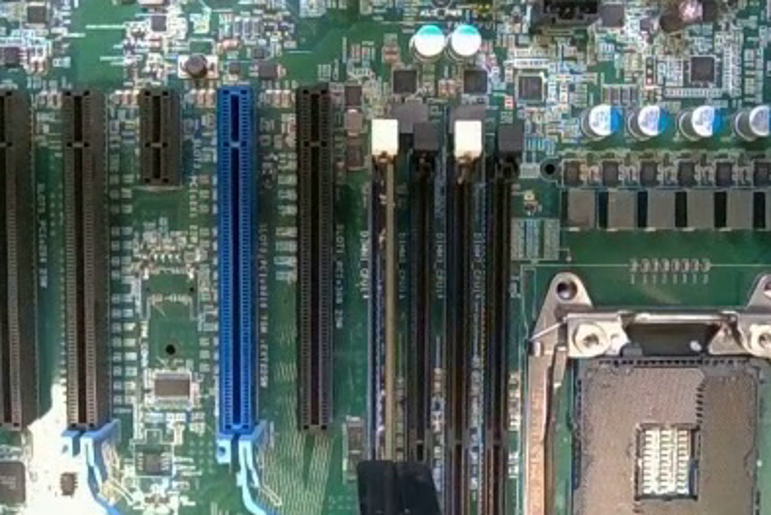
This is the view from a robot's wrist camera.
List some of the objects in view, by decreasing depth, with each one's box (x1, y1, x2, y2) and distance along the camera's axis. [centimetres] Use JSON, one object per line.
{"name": "black PCIe slot", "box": [405, 123, 440, 464], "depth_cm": 20.7}
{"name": "black PCIe slot", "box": [63, 92, 112, 429], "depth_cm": 20.5}
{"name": "black PCIe slot", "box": [297, 84, 335, 431], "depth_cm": 20.4}
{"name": "blue PCIe slot", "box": [217, 86, 258, 439], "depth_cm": 20.2}
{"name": "black RAM slot", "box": [137, 88, 182, 188], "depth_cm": 20.1}

